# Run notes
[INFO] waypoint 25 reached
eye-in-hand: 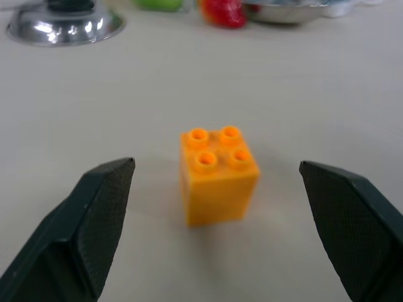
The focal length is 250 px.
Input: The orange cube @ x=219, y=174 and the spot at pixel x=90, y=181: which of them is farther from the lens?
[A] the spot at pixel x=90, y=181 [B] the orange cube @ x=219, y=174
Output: B
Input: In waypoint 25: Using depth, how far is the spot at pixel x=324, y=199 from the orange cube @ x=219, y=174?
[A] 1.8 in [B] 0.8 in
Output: A
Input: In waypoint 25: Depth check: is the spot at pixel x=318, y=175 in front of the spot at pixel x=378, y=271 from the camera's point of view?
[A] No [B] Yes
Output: A
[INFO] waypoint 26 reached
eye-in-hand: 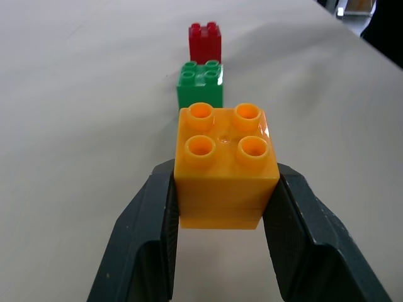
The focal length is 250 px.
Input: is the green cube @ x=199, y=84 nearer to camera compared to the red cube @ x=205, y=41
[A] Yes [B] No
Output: A
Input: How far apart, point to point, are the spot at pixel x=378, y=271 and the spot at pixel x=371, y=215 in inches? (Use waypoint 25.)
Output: 0.5 in
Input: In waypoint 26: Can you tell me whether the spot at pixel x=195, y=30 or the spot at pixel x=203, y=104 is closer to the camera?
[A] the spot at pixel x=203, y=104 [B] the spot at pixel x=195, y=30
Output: A
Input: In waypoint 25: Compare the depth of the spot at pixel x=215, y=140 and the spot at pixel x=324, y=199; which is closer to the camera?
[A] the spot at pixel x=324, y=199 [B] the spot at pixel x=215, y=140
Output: A
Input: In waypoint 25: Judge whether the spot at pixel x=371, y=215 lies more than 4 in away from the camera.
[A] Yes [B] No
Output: B
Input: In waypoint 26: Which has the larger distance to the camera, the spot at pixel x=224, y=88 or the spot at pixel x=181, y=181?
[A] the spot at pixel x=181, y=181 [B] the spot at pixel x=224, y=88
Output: B
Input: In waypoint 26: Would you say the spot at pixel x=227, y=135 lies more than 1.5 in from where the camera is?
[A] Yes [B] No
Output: A
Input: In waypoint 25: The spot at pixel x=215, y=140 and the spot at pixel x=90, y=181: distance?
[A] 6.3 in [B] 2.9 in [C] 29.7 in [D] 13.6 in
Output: B
